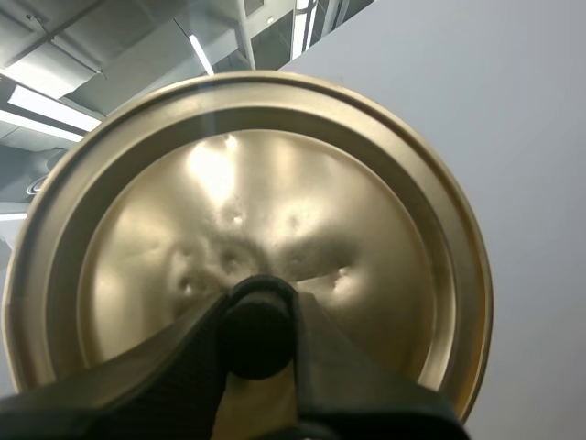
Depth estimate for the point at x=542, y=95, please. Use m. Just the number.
0.384
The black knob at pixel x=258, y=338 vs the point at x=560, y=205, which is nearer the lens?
black knob at pixel x=258, y=338
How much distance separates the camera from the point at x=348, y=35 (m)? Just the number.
0.412
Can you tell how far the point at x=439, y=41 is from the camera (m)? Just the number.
0.401
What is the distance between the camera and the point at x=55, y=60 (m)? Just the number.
2.496
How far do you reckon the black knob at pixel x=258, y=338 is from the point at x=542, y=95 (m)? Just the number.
0.424
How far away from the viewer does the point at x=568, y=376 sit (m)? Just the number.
0.379
